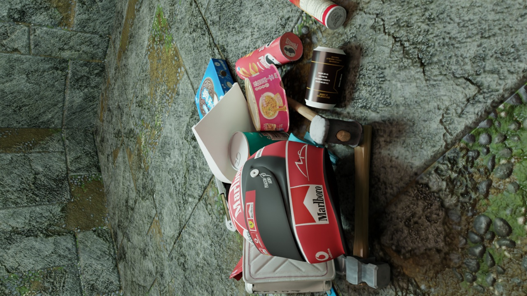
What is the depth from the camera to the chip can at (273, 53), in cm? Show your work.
Edges: (238, 76), (301, 41)
True size across the line of sight ≈ 19.6 cm
Size in the image = √((301 − 238)² + (76 − 41)²) = 72 px
Focal length ≈ 380 px
Depth = focal length × true size ÷ size in the image = 380 × 19.6 ÷ 72 = 103.4 cm
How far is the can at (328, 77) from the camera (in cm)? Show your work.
Edges: (330, 47), (320, 108)
True size across the line of sight ≈ 13.7 cm
Size in the image = √((330 − 320)² + (108 − 47)²) = 62 px
Depth = focal length × true size ÷ size in the image = 380 × 13.7 ÷ 62 = 84.0 cm
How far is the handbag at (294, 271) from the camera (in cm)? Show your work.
Edges: (242, 265), (331, 286)
True size across the line of sight ≈ 20.6 cm
Size in the image = √((331 − 242)² + (286 − 265)²) = 91 px
Depth = focal length × true size ÷ size in the image = 380 × 20.6 ÷ 91 = 86.0 cm
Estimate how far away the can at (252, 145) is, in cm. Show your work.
Edges: (233, 167), (288, 134)
True size across the line of sight ≈ 17.0 cm
Size in the image = √((288 − 233)² + (167 − 134)²) = 64 px
Depth = focal length × true size ÷ size in the image = 380 × 17.0 ÷ 64 = 100.9 cm
